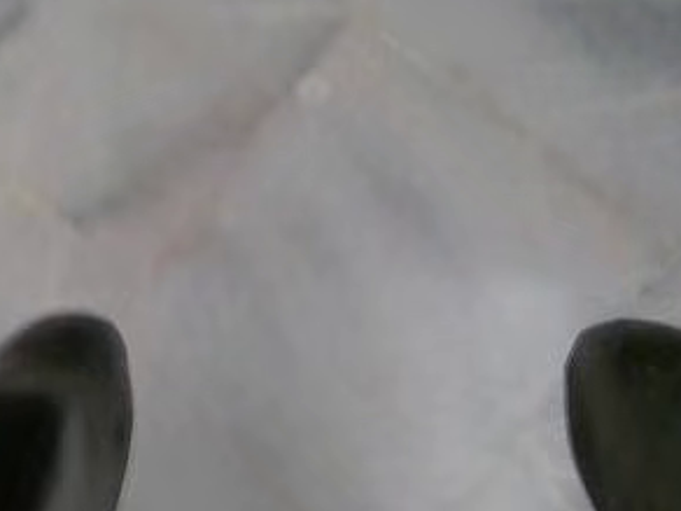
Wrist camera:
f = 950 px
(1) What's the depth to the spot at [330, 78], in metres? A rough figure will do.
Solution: 0.70 metres or so.
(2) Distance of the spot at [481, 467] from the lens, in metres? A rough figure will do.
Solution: Depth: 0.63 metres.
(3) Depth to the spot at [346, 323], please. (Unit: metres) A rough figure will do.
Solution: Close to 0.66 metres.
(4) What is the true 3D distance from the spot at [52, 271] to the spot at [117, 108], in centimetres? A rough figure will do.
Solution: Around 13 centimetres, point to point.
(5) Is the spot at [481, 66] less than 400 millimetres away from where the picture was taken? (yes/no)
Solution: No.
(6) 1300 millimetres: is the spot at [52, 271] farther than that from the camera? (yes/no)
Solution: No.
